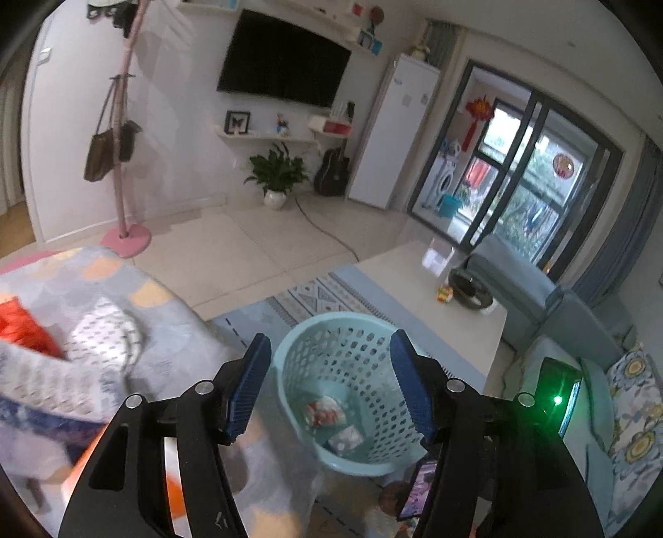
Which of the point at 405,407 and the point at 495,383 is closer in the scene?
the point at 405,407

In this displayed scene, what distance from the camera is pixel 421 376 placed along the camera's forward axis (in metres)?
0.081

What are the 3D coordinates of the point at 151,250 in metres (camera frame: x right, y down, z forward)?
(-1.061, -0.144, 1.236)

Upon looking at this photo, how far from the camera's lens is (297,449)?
0.195 metres

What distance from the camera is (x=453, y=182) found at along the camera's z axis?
354.7cm

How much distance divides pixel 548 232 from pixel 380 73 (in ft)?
10.494

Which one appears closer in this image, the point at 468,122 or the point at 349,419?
the point at 349,419

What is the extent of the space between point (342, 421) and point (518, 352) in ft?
5.368

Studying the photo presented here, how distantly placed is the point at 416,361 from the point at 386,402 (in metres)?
0.422

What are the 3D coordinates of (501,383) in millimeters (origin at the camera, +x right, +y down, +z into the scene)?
(1063, 678, 1221)

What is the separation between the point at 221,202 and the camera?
182.0 cm

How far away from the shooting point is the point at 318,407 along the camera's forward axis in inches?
18.59

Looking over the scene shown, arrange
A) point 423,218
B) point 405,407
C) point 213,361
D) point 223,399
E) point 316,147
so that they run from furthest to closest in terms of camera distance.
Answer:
1. point 423,218
2. point 316,147
3. point 405,407
4. point 213,361
5. point 223,399

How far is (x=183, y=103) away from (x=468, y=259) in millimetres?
2134

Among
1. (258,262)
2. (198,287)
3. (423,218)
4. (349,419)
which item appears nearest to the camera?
(349,419)

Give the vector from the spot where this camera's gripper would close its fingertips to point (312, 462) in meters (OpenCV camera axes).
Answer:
(-0.018, 0.154, 0.076)

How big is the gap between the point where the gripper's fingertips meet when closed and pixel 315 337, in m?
0.286

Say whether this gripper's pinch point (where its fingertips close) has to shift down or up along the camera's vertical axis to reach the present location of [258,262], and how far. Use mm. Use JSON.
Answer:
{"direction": "up", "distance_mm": 109}

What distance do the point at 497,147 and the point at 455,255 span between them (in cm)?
221.5

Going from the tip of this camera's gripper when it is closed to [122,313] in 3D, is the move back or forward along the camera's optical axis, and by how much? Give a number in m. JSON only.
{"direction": "forward", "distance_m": 0.039}

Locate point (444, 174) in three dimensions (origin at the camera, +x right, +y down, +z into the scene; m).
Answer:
(1.638, -1.446, 3.227)

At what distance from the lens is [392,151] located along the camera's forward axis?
7.477ft

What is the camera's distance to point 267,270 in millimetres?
1435

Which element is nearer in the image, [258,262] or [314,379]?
[314,379]

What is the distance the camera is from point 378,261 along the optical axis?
1088 mm

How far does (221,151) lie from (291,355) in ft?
5.630

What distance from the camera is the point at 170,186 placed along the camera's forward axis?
4.667 ft
